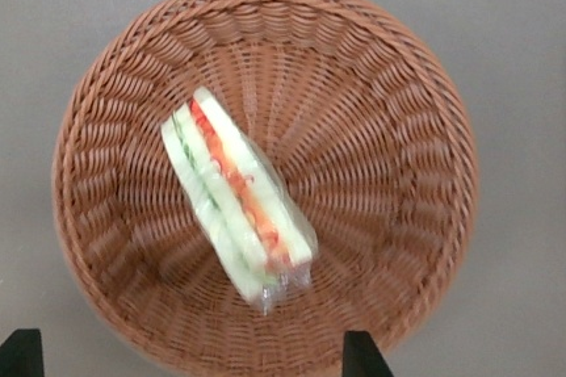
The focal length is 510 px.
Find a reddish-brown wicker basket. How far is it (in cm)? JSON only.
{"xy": [352, 108], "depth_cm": 37.6}
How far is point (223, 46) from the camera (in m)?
0.37
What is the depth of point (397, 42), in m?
0.32
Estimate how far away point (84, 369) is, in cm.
43.6
